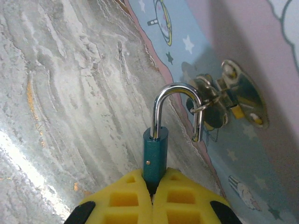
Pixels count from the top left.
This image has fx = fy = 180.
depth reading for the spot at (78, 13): 10.7 cm
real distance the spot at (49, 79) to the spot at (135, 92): 4.9 cm
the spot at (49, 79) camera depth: 10.2 cm
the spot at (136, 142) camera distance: 10.9 cm
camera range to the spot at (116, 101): 10.8 cm
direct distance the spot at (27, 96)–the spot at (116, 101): 4.9 cm
